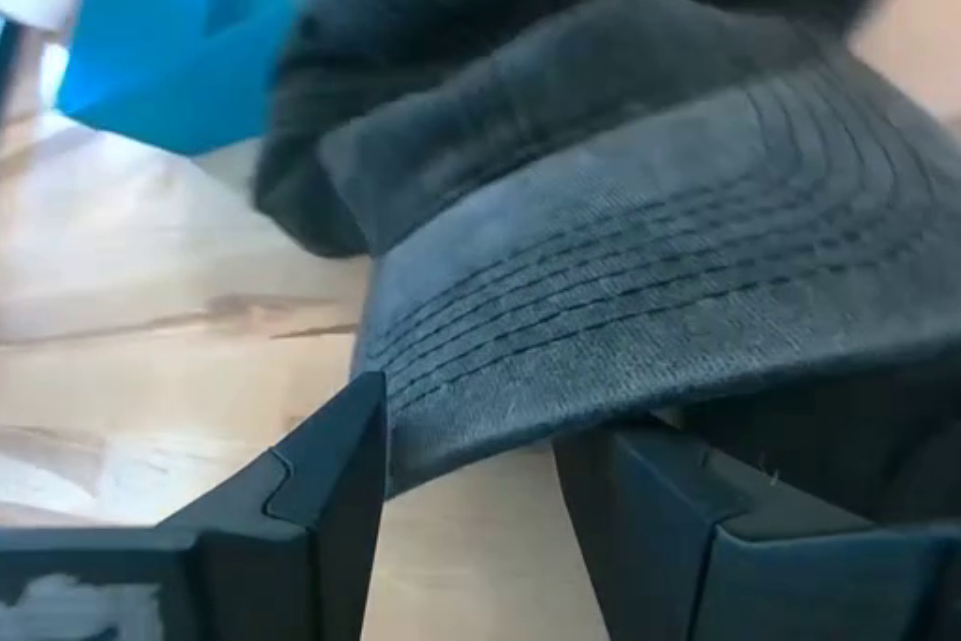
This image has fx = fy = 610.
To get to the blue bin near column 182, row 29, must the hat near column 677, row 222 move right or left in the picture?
Left
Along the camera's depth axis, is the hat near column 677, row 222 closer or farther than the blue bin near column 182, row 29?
Closer
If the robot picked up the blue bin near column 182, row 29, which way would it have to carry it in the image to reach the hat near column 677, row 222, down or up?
Down
